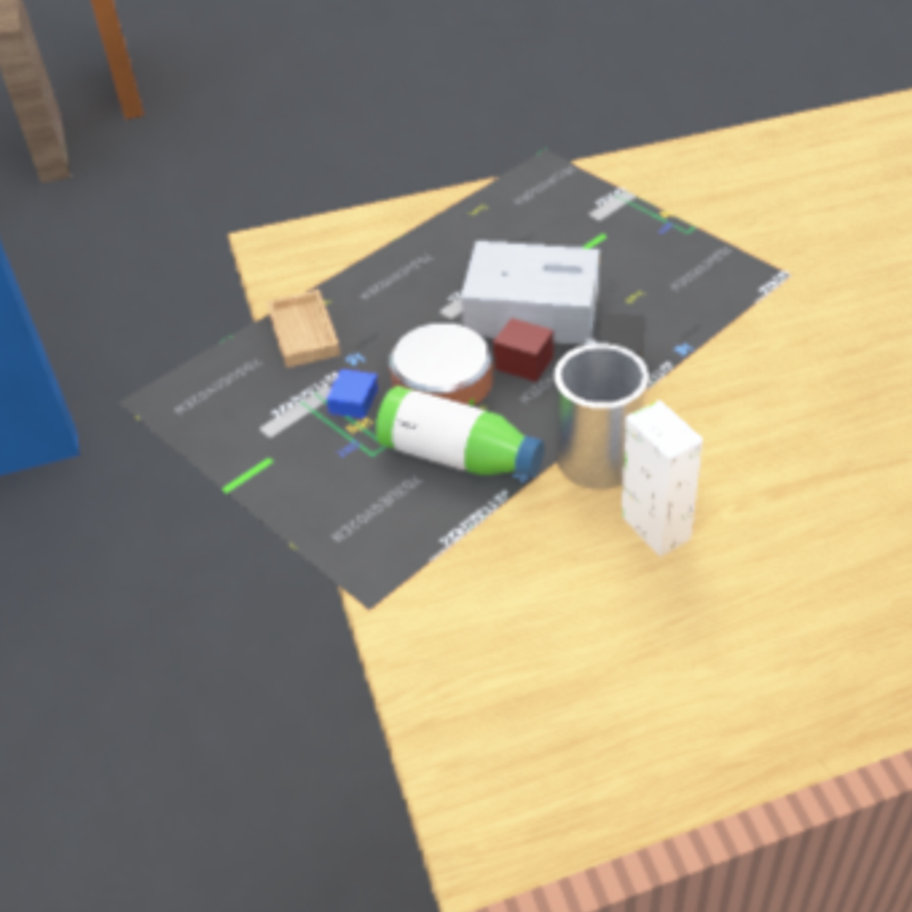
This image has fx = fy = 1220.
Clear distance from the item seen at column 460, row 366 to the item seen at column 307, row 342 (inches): 2.3
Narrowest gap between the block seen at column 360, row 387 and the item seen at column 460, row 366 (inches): 0.5
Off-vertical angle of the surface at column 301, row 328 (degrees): 90
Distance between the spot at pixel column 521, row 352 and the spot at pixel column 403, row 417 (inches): 5.1
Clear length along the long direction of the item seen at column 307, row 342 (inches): 2.8
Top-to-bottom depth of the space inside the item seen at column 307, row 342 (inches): 0.4
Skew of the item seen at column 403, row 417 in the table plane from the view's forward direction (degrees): 61
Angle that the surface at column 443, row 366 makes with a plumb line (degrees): 90
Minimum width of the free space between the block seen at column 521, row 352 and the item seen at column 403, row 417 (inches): 3.1
